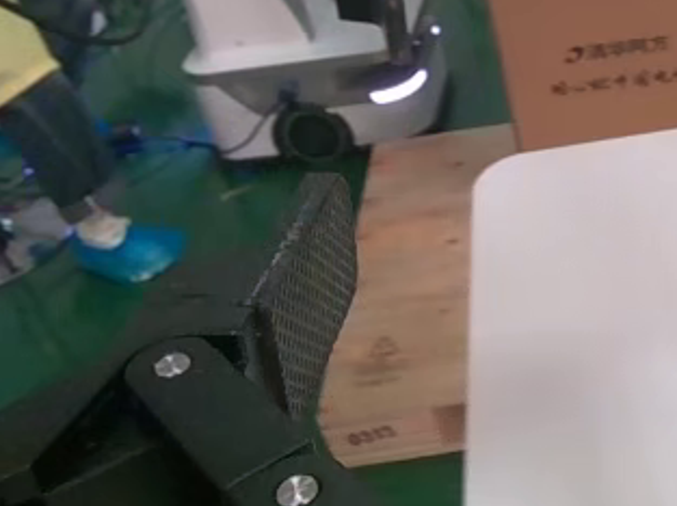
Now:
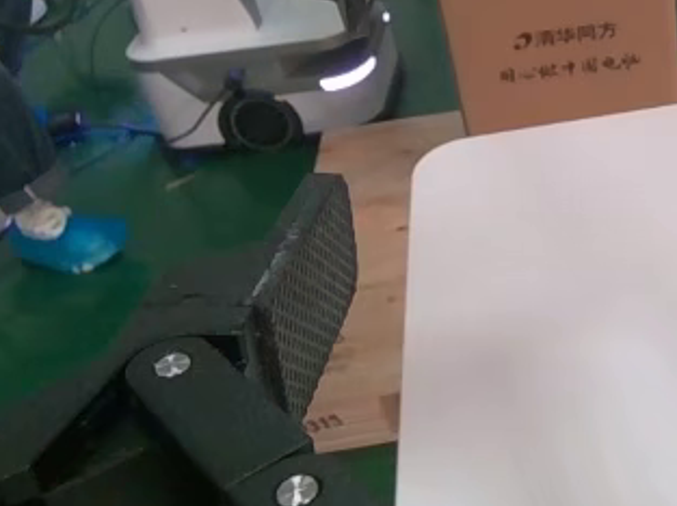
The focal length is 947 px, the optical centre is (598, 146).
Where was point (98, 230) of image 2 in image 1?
[155, 239]
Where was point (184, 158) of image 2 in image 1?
[239, 170]
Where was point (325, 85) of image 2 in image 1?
[376, 98]
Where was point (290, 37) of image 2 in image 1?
[342, 51]
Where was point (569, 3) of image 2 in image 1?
[619, 16]
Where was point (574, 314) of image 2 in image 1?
[632, 330]
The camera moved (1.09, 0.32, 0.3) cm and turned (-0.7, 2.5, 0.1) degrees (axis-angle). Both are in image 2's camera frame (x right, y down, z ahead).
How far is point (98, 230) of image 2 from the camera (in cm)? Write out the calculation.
In image 1: (155, 239)
Lens distortion: small
Without the rotation = (155, 239) rotated by (0.7, -2.5, -0.1) degrees = (104, 230)
Parallax in x = 104 - 98 = 6 px, too small to triangulate
Estimated depth ~ 190.0 cm
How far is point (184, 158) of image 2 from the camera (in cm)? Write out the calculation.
In image 1: (239, 170)
Lens distortion: small
Without the rotation = (239, 170) rotated by (0.7, -2.5, -0.1) degrees = (191, 159)
Parallax in x = 191 - 184 = 7 px, too small to triangulate
Estimated depth ~ 222.6 cm
